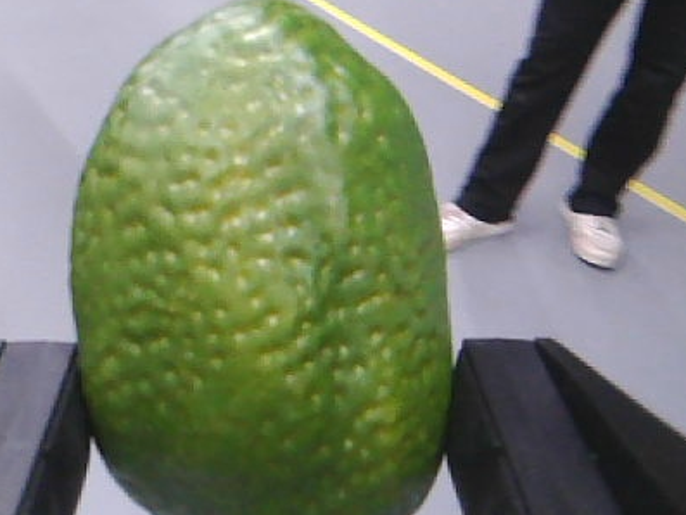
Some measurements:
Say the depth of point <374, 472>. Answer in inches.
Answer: about 4.5 in
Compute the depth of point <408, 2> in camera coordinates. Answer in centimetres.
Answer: about 354.1 cm
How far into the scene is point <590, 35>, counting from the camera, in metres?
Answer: about 1.907 m
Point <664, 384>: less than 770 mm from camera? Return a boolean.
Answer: false
